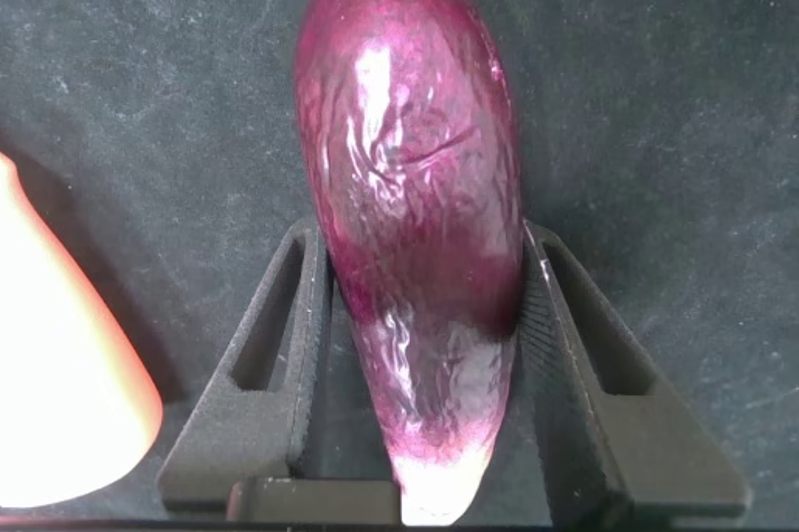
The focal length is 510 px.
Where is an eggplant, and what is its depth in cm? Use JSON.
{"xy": [405, 114], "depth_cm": 8.2}
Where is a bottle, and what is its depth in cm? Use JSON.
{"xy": [22, 386], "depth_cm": 12.2}
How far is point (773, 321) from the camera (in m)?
0.144
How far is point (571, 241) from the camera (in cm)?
13.4
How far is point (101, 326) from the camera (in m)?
0.129
